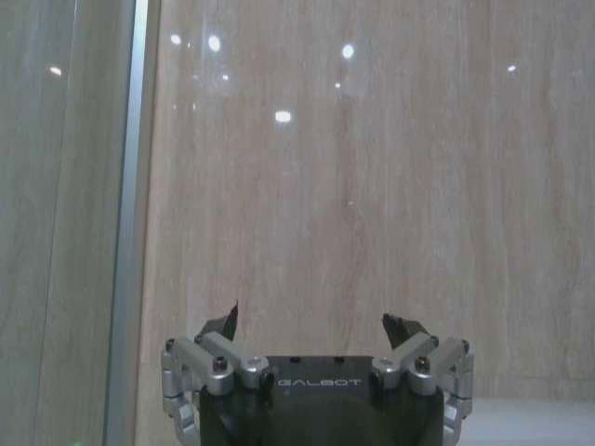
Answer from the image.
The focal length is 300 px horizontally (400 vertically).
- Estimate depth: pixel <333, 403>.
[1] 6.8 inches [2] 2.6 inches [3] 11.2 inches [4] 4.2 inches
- 4
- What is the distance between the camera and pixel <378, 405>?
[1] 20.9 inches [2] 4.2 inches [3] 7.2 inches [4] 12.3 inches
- 2
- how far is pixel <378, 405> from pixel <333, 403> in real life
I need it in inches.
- 0.7 inches
